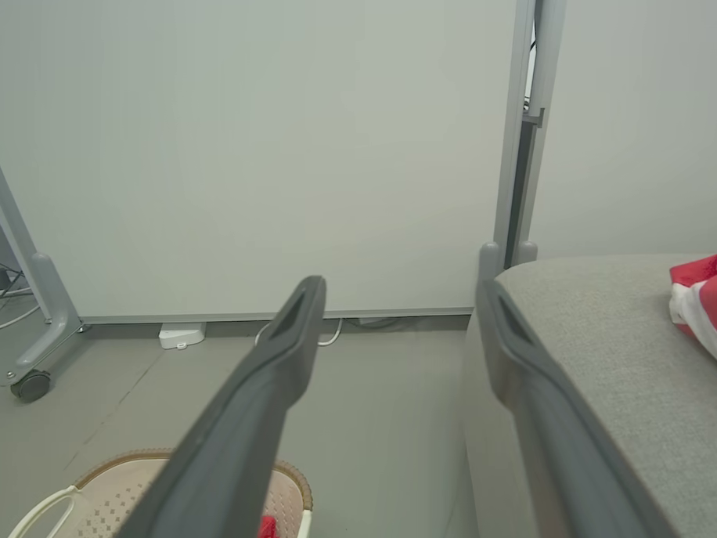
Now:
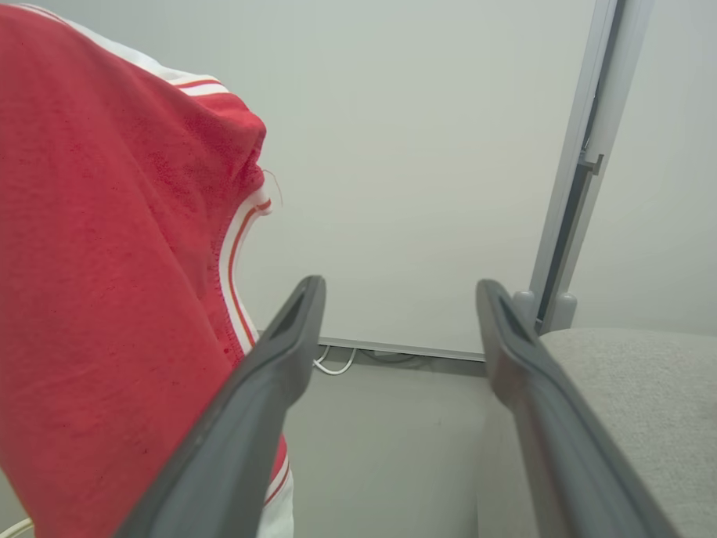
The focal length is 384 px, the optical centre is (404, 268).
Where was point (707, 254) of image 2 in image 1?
[648, 189]
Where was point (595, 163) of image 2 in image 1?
[538, 116]
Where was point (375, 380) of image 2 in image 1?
[363, 346]
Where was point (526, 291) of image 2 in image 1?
[491, 243]
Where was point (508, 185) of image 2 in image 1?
[462, 146]
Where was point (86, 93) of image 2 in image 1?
moved
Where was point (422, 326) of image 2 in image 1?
[400, 289]
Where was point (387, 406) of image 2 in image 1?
[378, 366]
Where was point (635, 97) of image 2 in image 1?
[566, 50]
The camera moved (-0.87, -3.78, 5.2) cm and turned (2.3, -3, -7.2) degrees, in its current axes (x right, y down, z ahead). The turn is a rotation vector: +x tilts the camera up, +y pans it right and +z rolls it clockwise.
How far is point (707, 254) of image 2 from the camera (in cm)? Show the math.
In image 1: (648, 189)
Lens distortion: too large to triangulate
Depth ~ 66.6 cm
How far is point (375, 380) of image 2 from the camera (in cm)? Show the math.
In image 1: (363, 346)
Lens distortion: small
Corrected for the turn = (363, 346) rotated by (-2.3, 3, 7.2) degrees = (372, 357)
Shift in y = 357 - 380 = -23 px
Pixels from centre = 357 - 268 = 89 px
Depth = (focal length * move down - pixels from centre * move ahead) / shift = (384 * (-3.78) - 89 * 5.2) / (-23) = (-1451.52 - 462.8) / (-23) = -1914.32 / (-23) = 83.2 cm
